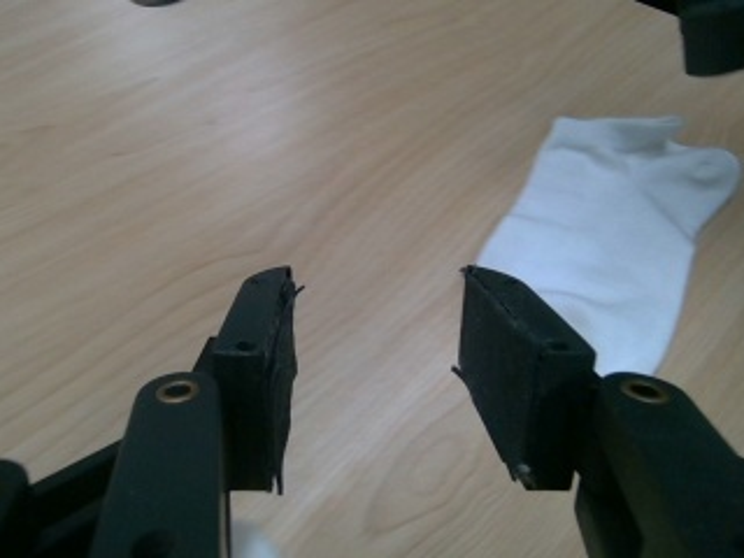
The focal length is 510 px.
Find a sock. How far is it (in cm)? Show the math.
Pixel: (624, 233)
Edge pixels: (528, 182), (687, 274)
Size in the image = sqrt((687 - 528)**2 + (274 - 182)**2) = 184 px
Actual size ~ 8.1 cm
Depth = focal length * actual size / size in the image = 510 * 8.1 / 184 = 22.5 cm
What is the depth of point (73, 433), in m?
0.186
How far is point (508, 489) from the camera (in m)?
0.172
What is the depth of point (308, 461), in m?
0.179
